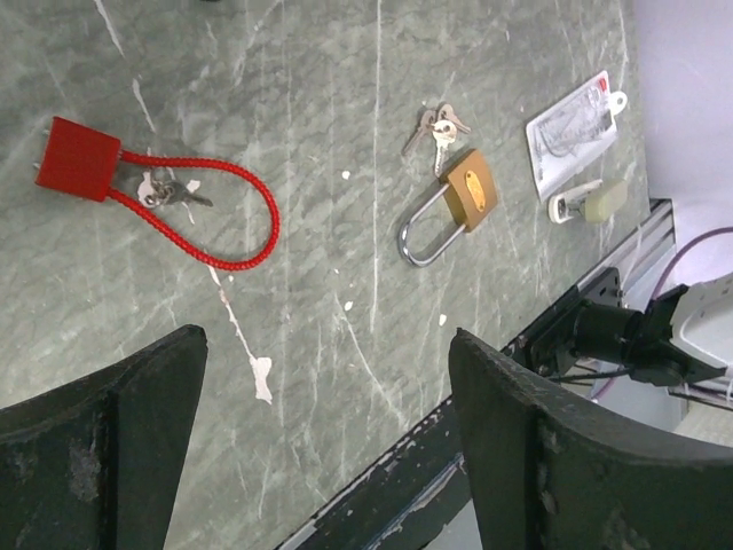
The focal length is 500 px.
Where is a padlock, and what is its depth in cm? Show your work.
Location: (467, 188)
Edges: (432, 195), (471, 231)
Size in the image = sqrt((471 - 432)^2 + (231 - 195)^2) = 53 px
True size ≈ 4.6 cm
Distance from the camera = focal length * true size / size in the image = 500 * 4.6 / 53 = 43.4 cm
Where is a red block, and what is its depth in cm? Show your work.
Location: (83, 151)
Edges: (71, 193), (88, 129)
Size in the image = sqrt((88 - 71)^2 + (193 - 129)^2) = 66 px
True size ≈ 3.2 cm
Distance from the camera = focal length * true size / size in the image = 500 * 3.2 / 66 = 24.2 cm
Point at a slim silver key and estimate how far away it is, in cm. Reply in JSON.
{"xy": [443, 128], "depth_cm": 40.9}
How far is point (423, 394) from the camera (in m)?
0.43
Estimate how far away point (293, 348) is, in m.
0.34
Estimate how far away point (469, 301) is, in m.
0.46
